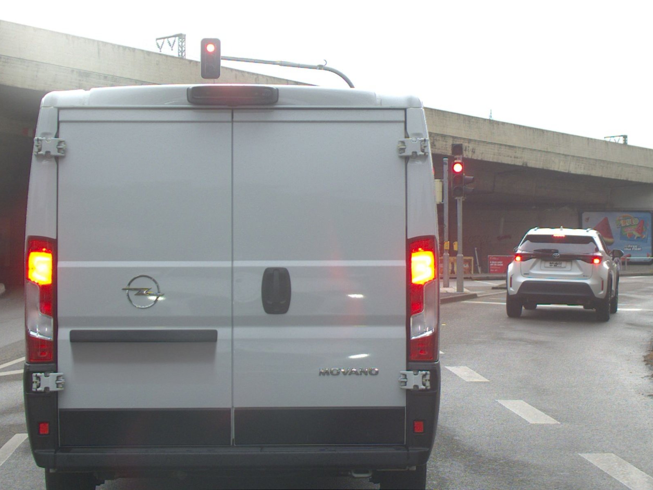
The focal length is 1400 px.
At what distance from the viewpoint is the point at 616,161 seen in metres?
65.9

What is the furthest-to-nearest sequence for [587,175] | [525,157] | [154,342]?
[587,175] → [525,157] → [154,342]

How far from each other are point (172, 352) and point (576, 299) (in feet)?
57.9

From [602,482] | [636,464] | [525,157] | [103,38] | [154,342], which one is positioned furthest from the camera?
[525,157]

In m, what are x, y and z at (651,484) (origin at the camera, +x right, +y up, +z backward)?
(1.99, -1.45, -8.58)

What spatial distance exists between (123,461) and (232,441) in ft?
1.72

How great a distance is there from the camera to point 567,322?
914 inches

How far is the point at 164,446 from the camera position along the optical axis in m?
6.63

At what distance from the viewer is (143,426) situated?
6.58 metres

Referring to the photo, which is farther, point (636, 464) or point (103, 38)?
point (103, 38)

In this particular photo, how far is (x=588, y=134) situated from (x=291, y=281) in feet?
193

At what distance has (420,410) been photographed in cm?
667

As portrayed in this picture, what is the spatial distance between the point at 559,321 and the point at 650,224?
5042 cm

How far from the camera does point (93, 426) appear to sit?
21.6 feet

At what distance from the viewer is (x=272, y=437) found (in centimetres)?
664

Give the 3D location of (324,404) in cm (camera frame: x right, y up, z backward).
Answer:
(-1, -76, -670)

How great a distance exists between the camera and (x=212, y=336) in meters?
6.70

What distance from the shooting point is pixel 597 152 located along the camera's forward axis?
6450 cm

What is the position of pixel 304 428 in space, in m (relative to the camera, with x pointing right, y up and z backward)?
(-0.10, -0.87, -6.69)

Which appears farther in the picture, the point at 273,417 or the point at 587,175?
the point at 587,175

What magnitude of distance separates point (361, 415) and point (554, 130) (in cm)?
5596

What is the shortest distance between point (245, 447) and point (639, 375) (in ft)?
29.4

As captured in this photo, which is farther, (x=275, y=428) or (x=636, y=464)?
(x=636, y=464)
